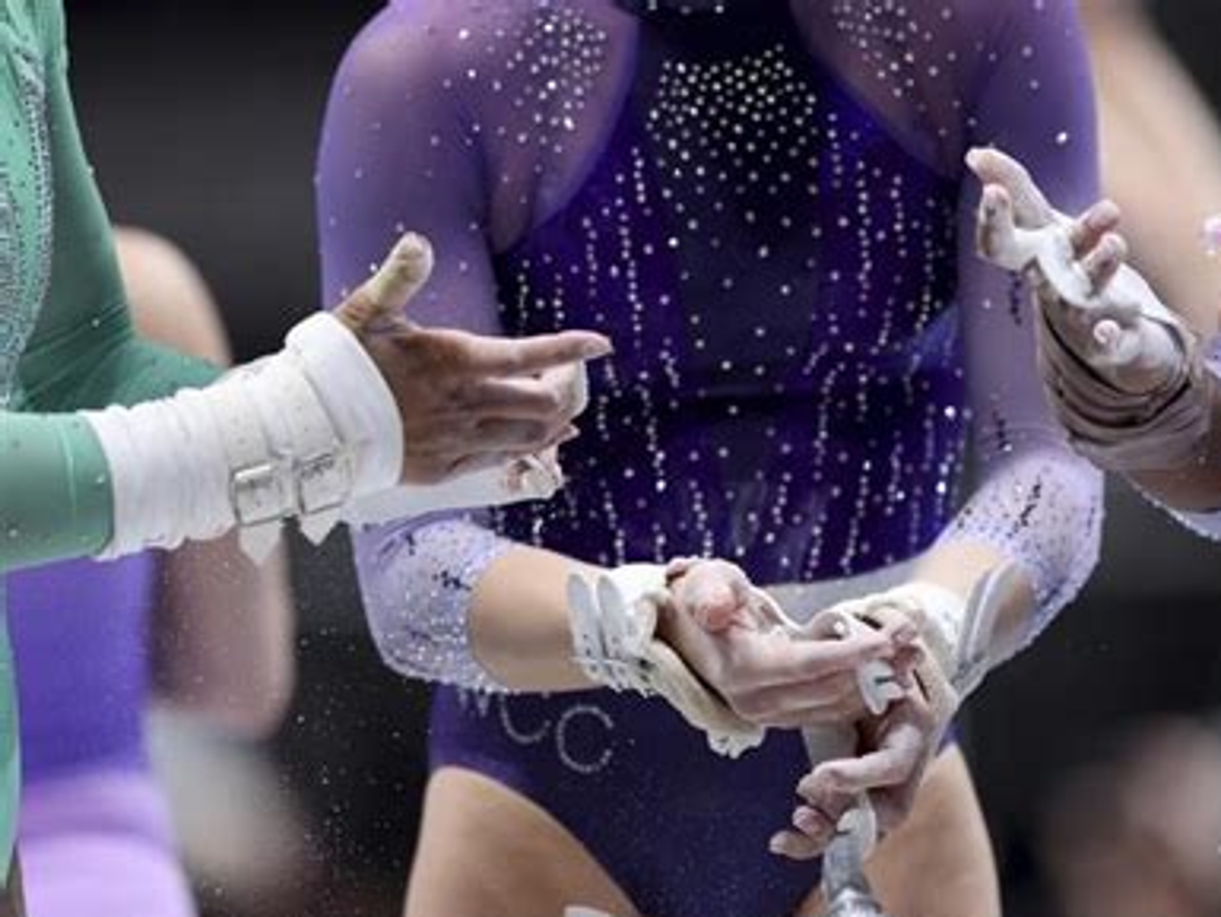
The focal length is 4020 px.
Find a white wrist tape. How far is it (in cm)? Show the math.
Position in the image: (255, 448)
Opposite edges: (115, 499), (391, 398)
Size in the image = sqrt((391 - 115)^2 + (499 - 398)^2) = 294 px
Real size ≈ 14.0 cm
Distance = focal length * real size / size in the image = 4020 * 14.0 / 294 = 191.4 cm
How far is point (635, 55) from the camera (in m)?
2.228
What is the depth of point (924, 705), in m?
2.069
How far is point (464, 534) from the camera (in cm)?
218.9
